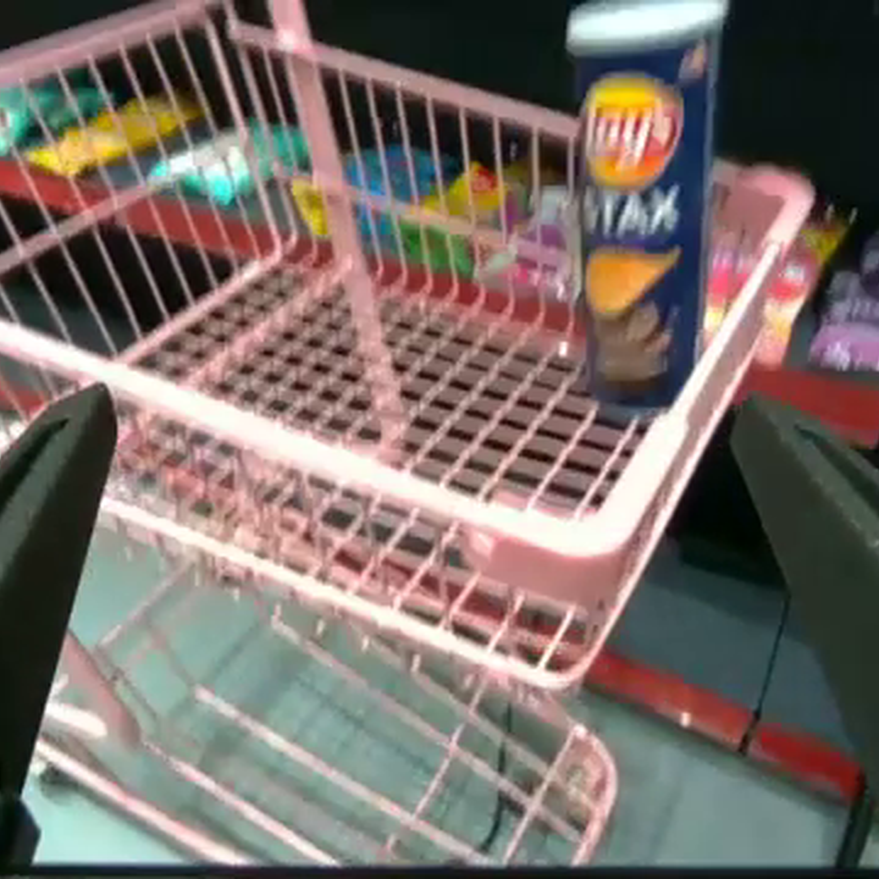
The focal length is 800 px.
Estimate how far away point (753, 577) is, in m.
0.98
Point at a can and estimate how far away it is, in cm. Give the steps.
Position in the image: (640, 208)
Opposite edges: (579, 206), (706, 206)
Span in pixels = 706 - 579 = 127 px
Real span ≈ 6.0 cm
Distance from the camera = focal length × real span / span in pixels = 800 × 6.0 / 127 = 37.8 cm
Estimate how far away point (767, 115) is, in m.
0.82
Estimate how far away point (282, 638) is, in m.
1.06
